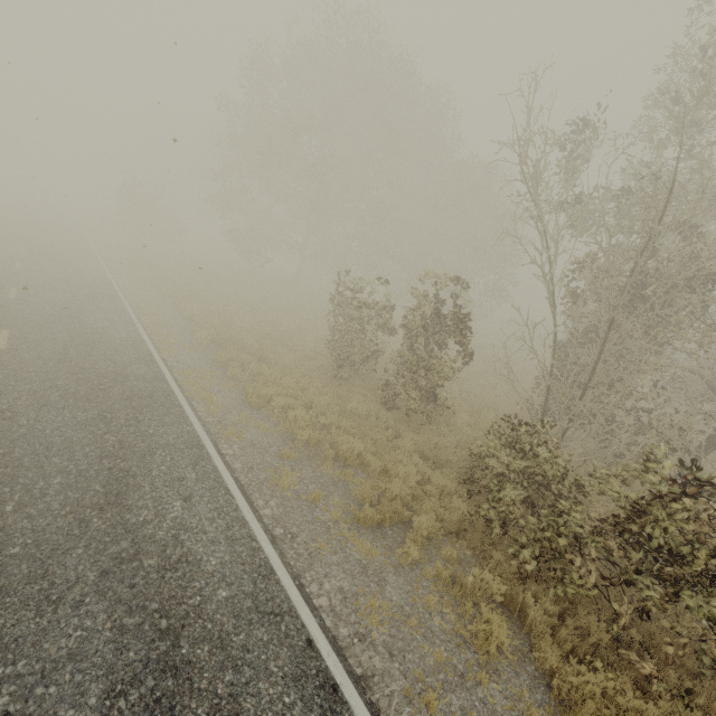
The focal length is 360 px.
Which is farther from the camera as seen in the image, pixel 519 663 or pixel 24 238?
pixel 24 238

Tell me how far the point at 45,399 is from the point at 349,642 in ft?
26.5

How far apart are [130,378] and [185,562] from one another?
6375mm

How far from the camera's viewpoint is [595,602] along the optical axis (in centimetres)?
669

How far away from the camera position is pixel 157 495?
6336mm

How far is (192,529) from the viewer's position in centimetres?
587

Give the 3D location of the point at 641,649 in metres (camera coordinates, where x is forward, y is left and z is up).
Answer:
(6.06, -4.80, -4.93)

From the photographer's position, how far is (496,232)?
88.1 feet

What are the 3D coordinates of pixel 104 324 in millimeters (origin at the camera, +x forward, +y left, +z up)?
(12930, 9152, 1192)

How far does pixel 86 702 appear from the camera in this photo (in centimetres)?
362

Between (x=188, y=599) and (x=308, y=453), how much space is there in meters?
4.39

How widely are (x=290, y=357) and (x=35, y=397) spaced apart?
25.3 ft

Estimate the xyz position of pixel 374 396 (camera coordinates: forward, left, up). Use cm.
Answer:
(1333, -60, -144)

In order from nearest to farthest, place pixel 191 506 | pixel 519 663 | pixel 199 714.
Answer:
pixel 199 714
pixel 519 663
pixel 191 506

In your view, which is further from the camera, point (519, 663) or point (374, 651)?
point (519, 663)

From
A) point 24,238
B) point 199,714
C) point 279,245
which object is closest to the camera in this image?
point 199,714

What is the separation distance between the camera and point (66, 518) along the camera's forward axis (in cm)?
545

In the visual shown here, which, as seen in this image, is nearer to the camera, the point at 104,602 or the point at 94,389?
the point at 104,602

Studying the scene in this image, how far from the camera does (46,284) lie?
604 inches

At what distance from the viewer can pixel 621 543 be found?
5.79 m

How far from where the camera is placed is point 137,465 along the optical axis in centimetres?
686

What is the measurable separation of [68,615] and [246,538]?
7.72 feet
